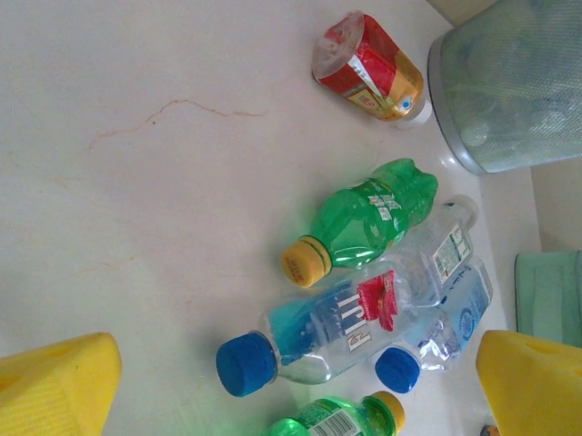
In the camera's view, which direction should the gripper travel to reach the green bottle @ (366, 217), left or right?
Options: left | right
right

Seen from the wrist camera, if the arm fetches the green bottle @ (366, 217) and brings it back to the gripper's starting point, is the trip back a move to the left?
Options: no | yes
yes

